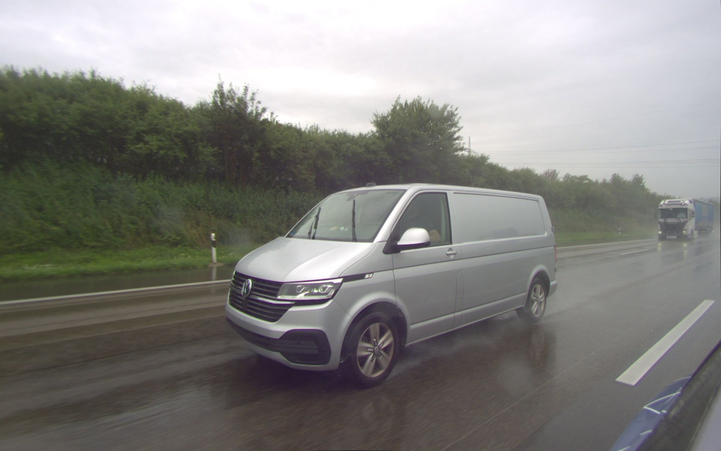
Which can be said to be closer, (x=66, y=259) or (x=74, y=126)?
(x=66, y=259)

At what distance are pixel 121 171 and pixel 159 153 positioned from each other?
1778 mm

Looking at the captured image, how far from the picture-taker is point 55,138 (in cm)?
1610

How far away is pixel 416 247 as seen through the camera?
12.4ft

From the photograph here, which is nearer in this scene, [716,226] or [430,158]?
[430,158]

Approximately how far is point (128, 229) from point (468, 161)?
24.6m

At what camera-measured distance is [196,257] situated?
13.0m

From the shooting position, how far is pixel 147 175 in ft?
54.8

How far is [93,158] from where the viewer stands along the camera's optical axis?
17.1 meters

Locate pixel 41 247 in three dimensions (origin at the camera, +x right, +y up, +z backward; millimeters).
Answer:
(-10549, -844, -12505)

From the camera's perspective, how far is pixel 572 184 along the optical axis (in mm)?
51372

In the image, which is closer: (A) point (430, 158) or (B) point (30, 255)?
(B) point (30, 255)

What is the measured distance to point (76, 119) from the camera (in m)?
15.8

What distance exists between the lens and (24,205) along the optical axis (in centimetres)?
1316

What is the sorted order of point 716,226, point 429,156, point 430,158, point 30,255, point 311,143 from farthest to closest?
point 716,226 > point 430,158 > point 429,156 > point 311,143 > point 30,255

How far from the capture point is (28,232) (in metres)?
12.5

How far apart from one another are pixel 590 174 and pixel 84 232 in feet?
188

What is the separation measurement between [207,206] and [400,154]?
50.3ft

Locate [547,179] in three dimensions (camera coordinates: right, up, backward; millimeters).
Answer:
(23043, 4825, -44819)

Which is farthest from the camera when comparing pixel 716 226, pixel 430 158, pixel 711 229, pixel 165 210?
pixel 716 226

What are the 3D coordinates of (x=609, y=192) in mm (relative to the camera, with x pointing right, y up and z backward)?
(37715, 4037, -55335)

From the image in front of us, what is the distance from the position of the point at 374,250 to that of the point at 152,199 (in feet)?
49.4

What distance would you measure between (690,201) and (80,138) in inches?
1847
